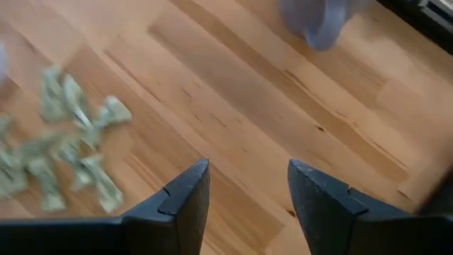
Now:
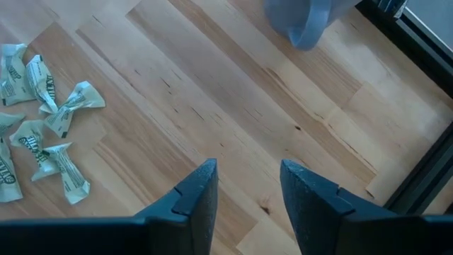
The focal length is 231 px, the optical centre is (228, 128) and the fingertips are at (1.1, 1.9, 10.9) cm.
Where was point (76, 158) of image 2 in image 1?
[108, 169]
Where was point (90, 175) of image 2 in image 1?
[122, 184]
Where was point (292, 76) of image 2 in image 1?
[312, 77]
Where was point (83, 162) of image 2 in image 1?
[115, 172]
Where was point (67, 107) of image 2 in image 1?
[98, 122]
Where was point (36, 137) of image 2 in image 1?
[73, 150]
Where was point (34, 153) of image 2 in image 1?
[72, 165]
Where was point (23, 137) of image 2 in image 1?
[62, 151]
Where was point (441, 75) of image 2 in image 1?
out of view
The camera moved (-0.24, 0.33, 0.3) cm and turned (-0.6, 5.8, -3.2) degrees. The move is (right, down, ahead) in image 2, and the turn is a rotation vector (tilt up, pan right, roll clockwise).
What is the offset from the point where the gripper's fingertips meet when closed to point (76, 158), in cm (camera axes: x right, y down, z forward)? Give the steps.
In image 1: (108, 169)
Lens distortion: small
With the camera's turn undone = (108, 169) rotated by (0.6, -5.8, 3.2) degrees = (75, 161)
Parallax in y = 161 - 158 = 3 px, too small to triangulate
Depth: about 22.2 cm
Right of the camera: about -14.8 cm
Down from the camera: about 3.0 cm
From the fingertips = (right, down, depth) - fingertips = (-14.8, 3.0, 22.2) - (1.1, 1.9, 10.9) = (-15.9, 1.1, 11.3) cm
Would closing now pinch that exact spot? no
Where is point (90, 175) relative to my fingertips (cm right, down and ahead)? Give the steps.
In image 1: (122, 184)
Lens distortion: small
With the camera's turn undone = (122, 184) rotated by (0.6, -5.8, 3.2) degrees = (89, 177)
Parallax in y = 177 - 175 = 2 px, too small to triangulate
Depth: about 22.2 cm
Right of the camera: about -13.4 cm
Down from the camera: about 4.6 cm
From the fingertips = (right, down, depth) - fingertips = (-13.4, 4.6, 22.2) - (1.1, 1.9, 10.9) = (-14.5, 2.7, 11.3) cm
Would closing now pinch that exact spot? no
